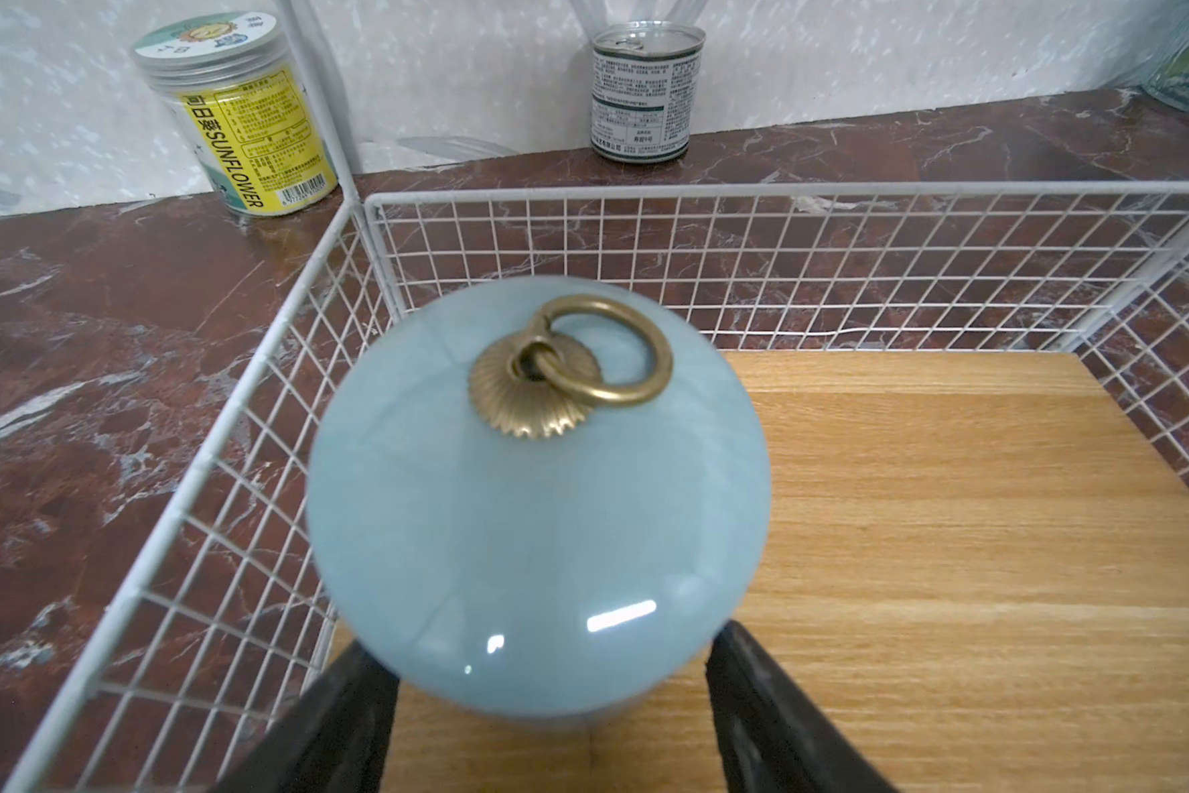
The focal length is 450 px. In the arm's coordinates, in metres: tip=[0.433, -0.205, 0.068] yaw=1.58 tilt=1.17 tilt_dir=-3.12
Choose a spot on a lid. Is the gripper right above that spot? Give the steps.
Lid: pixel (577, 618)
Where the gripper would land: (554, 644)
Gap right in the image ≈ 0.004 m
Gap up in the image ≈ -0.007 m, after correcting for the viewing angle (in raw pixels, the point is above the landing spot)
Image right, in the arm's axes = (cos(yaw), sin(yaw)) = (cos(1.58), sin(1.58)) = (-0.009, 1.000)
Image up, in the arm's axes = (-sin(yaw), cos(yaw)) = (-1.000, -0.009)
Move = gap right * image right + gap up * image up = 0.004 * (-0.009, 1.000) + (-0.007) * (-1.000, -0.009) = (0.007, 0.004) m
Target = tip + move = (0.433, -0.205) + (0.007, 0.004) = (0.440, -0.201) m
Length of the move = sqrt(0.007^2 + 0.004^2) = 0.008 m
Lined up (within 0.02 m)? 0.008 < 0.02, so yes
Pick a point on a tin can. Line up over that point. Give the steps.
Tin can: pixel (644, 53)
Where the gripper would land: (554, 644)
Gap right in the image ≈ 0.057 m
Gap up in the image ≈ 0.304 m
Image right, in the arm's axes = (cos(yaw), sin(yaw)) = (cos(1.58), sin(1.58)) = (-0.009, 1.000)
Image up, in the arm's axes = (-sin(yaw), cos(yaw)) = (-1.000, -0.009)
Move = gap right * image right + gap up * image up = 0.057 * (-0.009, 1.000) + 0.304 * (-1.000, -0.009) = (-0.305, 0.054) m
Target = tip + move = (0.433, -0.205) + (-0.305, 0.054) = (0.128, -0.151) m
Length of the move = sqrt((-0.305)^2 + 0.054^2) = 0.310 m
Already lined up (within 0.02 m)? 0.310 >= 0.02, so no
